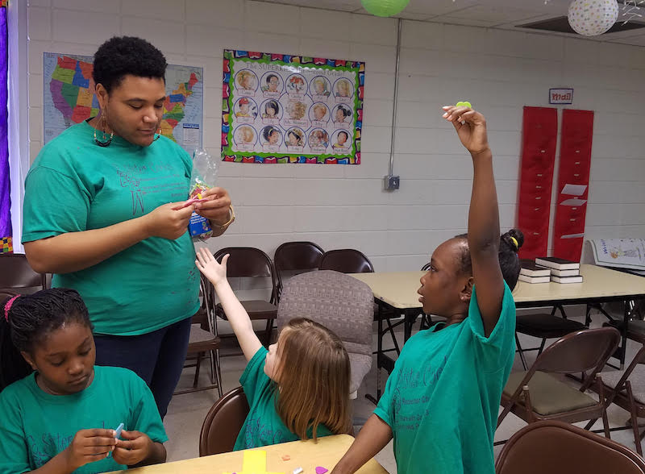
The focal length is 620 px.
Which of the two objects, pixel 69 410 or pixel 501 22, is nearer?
pixel 69 410

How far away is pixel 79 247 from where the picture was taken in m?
1.54

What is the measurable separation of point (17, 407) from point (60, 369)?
0.44 ft

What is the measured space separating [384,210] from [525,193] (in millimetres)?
1412

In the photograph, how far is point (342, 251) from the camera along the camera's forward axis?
4.84 meters

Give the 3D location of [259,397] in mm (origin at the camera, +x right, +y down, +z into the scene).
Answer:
(-183, 464, 1796)

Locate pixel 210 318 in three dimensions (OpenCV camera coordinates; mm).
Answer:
(-733, 533, 4039)

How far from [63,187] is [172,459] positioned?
6.47 ft

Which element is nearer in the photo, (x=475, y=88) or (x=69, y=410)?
(x=69, y=410)

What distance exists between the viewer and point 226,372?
431cm

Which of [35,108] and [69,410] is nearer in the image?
[69,410]

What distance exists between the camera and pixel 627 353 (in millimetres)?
4953

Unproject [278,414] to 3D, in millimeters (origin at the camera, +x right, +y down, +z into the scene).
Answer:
(-123, 499, 1739)

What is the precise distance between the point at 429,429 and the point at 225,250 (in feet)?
11.1

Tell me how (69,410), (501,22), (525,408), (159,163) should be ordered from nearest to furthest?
(69,410), (159,163), (525,408), (501,22)

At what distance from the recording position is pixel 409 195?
539cm

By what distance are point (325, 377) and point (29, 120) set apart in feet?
10.9

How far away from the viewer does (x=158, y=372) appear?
1.88 metres

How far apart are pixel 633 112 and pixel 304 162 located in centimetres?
347

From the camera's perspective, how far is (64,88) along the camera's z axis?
4.19 metres

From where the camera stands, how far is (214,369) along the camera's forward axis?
12.7 feet

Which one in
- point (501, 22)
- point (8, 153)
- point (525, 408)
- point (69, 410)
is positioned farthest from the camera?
point (501, 22)

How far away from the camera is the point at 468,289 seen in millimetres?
1502
